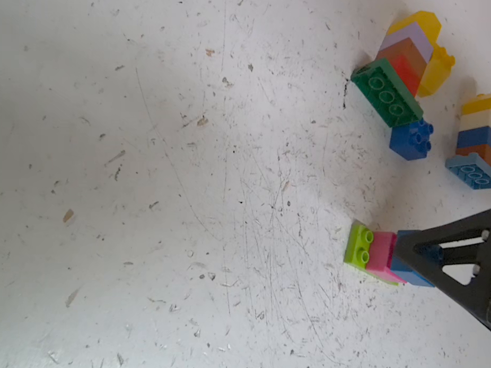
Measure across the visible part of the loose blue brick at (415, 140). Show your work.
True span ≈ 3.6 cm
Edges: (390, 137), (430, 142)
Span in pixels = √((430 - 390)² + (142 - 137)²) = 40 px
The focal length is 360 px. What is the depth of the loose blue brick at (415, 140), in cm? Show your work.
Depth = focal length × true span / span in pixels = 360 × 3.6 / 40 = 32.4 cm
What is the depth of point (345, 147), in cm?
29.8
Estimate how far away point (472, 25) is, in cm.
43.2
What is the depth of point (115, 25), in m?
0.199
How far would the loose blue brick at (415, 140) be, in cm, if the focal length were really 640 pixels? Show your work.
Depth = focal length × true span / span in pixels = 640 × 3.6 / 40 = 57.6 cm
